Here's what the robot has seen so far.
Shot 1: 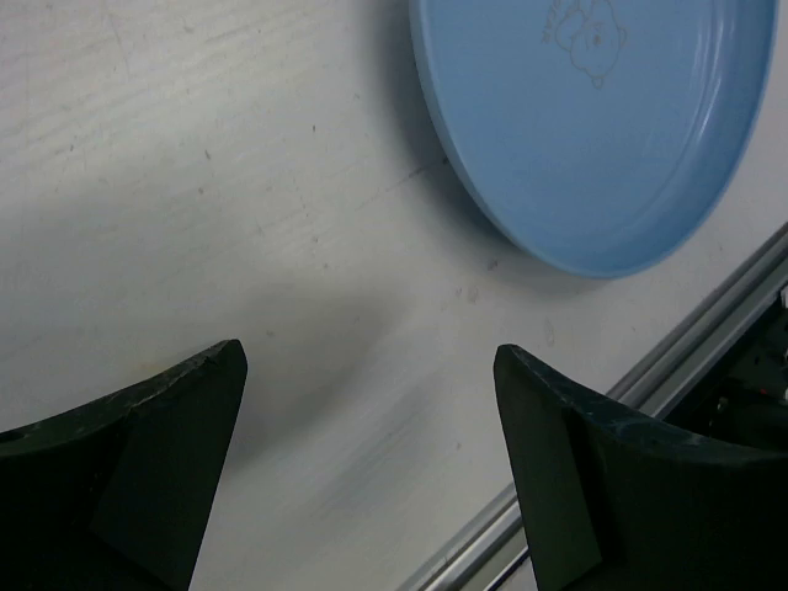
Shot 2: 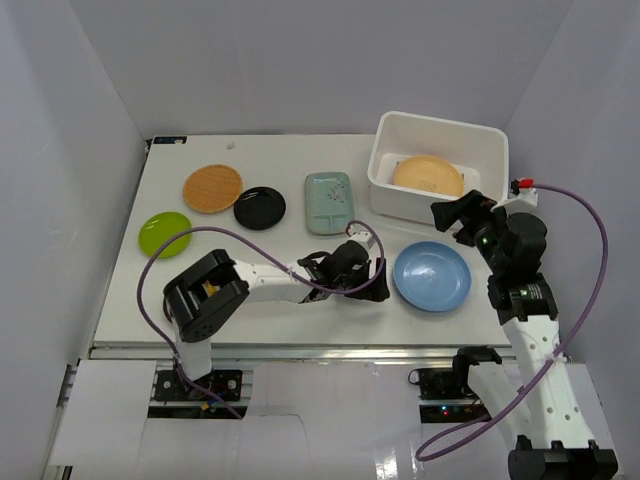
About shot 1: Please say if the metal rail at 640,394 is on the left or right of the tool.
Right.
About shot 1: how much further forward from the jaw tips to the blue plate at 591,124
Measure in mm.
About 114 millimetres.
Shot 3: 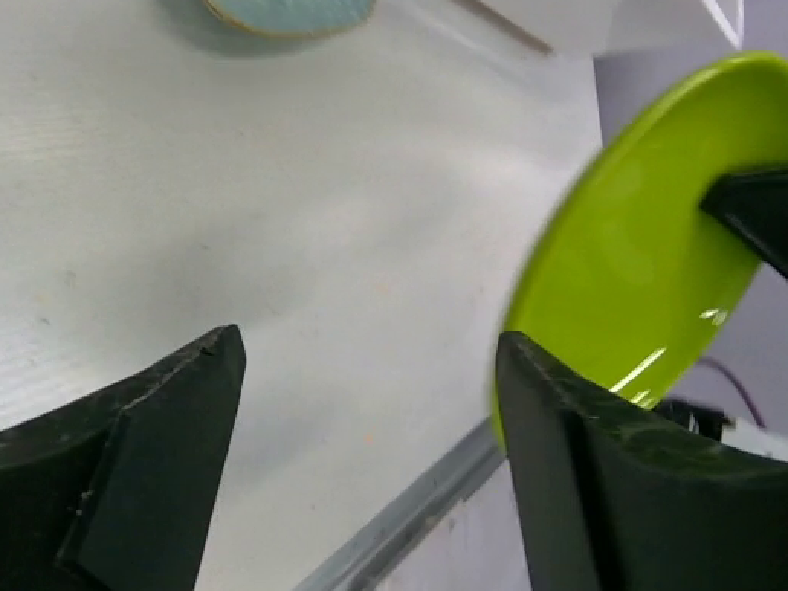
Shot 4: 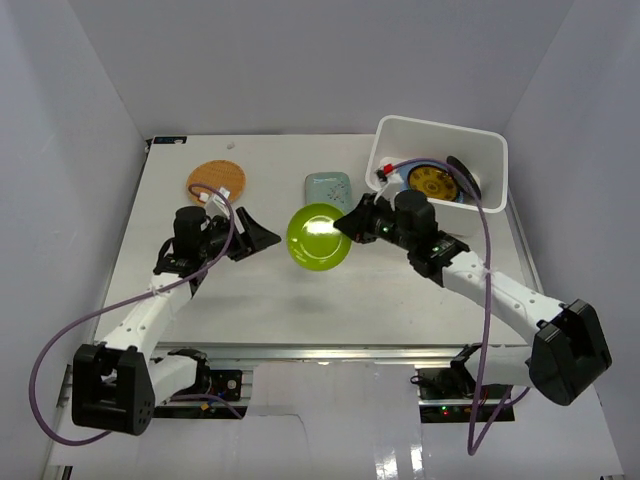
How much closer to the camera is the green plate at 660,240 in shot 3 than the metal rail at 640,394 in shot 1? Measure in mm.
71 millimetres.
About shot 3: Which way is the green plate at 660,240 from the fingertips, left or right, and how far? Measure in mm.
Right 99 millimetres.
